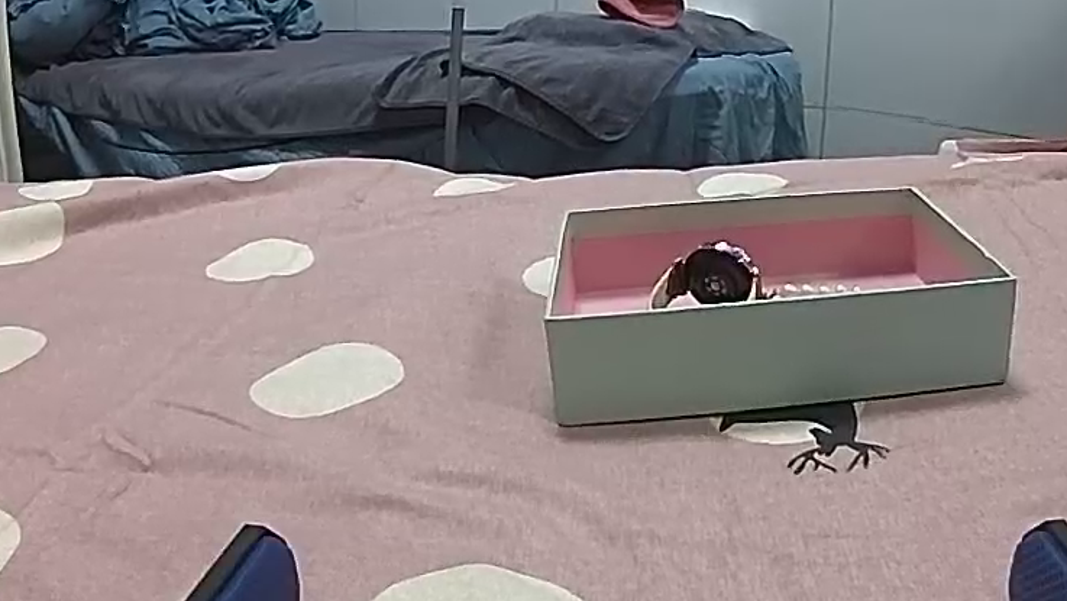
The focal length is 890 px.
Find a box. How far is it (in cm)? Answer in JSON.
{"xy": [921, 314], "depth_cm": 36.0}
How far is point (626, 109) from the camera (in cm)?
110.0
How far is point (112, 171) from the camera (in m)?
1.49
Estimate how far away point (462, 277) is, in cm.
51.2
